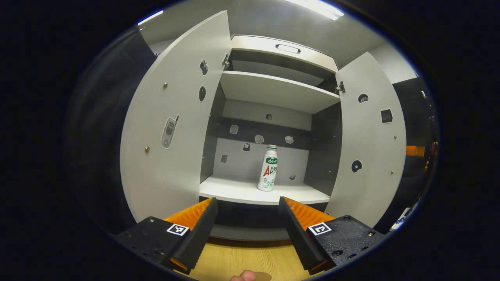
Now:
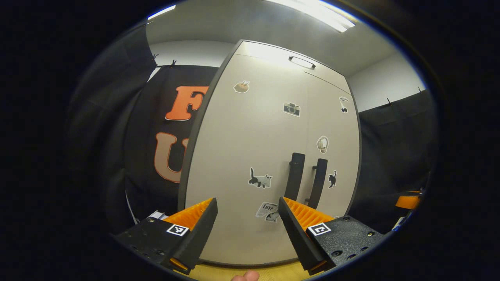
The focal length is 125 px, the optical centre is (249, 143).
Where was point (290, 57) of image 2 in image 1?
[276, 45]
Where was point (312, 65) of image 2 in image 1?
[298, 50]
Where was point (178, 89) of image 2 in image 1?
hidden
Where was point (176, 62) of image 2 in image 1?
hidden
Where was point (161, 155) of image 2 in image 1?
hidden
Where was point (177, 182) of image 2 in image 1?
hidden
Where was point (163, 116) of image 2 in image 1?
hidden
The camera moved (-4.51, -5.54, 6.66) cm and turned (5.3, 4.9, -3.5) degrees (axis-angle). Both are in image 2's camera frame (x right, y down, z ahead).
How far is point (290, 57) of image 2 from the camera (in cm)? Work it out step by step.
Same point in image 1: (276, 45)
Lens distortion: too large to triangulate
Depth by eye ≈ 36.0 cm
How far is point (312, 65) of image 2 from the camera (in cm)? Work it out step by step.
Same point in image 1: (298, 50)
Lens distortion: too large to triangulate
Depth by eye ≈ 36.8 cm
